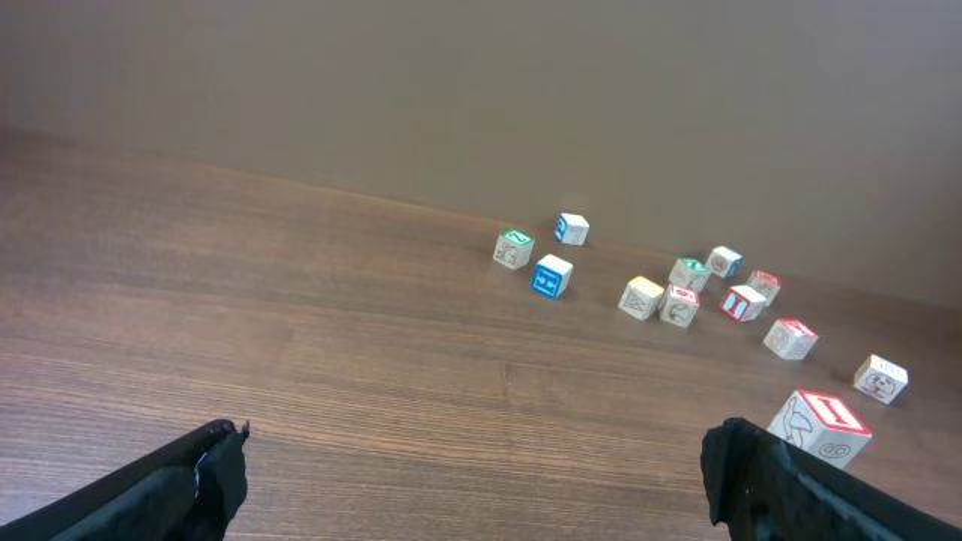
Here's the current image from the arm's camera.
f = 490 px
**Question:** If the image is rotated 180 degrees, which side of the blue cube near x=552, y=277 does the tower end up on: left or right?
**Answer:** left

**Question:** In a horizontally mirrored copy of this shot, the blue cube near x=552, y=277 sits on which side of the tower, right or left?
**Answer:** right

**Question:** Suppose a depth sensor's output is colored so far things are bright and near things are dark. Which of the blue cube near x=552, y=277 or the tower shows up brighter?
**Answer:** the blue cube

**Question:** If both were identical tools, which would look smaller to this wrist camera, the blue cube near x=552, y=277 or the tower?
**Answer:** the blue cube

